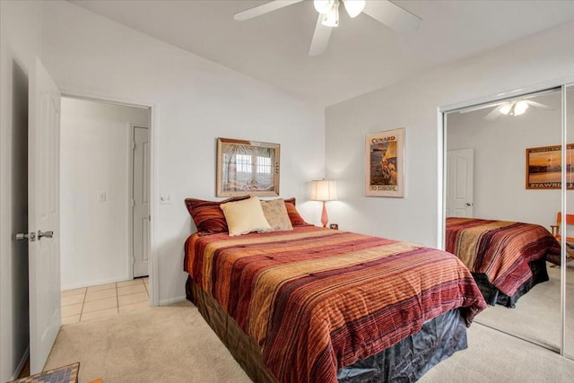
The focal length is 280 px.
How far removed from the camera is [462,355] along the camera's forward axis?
6.61 ft

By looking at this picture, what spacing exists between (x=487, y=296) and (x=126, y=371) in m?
3.00

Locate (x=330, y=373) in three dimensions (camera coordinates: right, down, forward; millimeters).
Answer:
(182, 761, 1183)

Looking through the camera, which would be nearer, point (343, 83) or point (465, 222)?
point (465, 222)

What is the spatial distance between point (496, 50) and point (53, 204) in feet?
12.5

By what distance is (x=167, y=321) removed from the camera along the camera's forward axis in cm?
260

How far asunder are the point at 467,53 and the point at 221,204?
2.76 m

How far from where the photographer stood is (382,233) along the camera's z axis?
11.3 feet

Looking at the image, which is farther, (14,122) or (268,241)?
(268,241)

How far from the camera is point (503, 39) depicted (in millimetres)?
2273

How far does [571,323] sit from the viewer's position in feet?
6.88

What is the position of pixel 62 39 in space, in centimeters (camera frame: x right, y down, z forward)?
(-199, -135, 250)

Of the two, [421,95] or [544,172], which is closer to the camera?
[544,172]

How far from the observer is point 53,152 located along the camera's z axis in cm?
215

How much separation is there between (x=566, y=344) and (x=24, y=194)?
4046mm

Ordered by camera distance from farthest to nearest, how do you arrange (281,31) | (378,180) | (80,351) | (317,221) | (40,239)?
1. (317,221)
2. (378,180)
3. (281,31)
4. (80,351)
5. (40,239)

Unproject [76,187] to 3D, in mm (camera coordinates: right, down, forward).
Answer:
(-2525, -54, 3396)

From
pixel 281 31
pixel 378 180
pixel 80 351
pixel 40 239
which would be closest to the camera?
pixel 40 239

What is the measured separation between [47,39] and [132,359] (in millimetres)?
2726

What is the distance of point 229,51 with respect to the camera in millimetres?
3049

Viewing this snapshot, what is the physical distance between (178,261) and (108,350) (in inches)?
40.8

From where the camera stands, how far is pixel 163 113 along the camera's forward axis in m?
2.97

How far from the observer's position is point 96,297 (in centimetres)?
316
